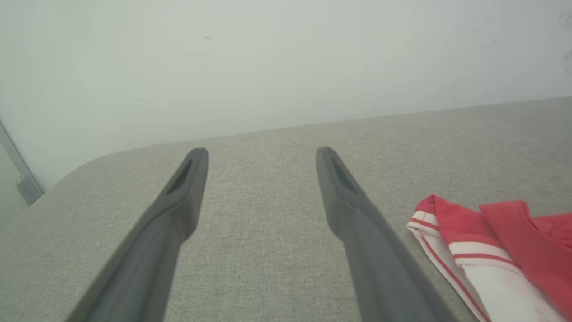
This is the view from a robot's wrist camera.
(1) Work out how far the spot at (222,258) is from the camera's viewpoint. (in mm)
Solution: Roughly 264mm.
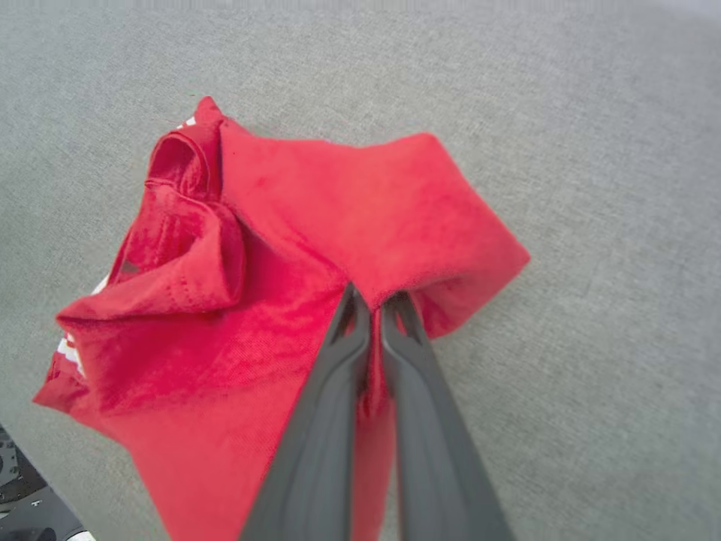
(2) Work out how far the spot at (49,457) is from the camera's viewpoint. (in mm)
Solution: Roughly 221mm.
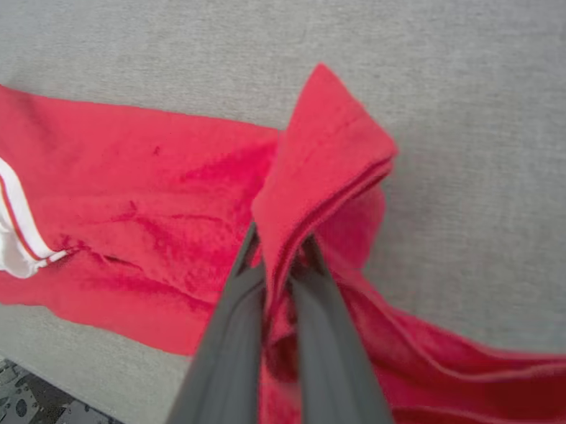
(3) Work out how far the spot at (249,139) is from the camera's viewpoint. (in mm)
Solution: Roughly 195mm.
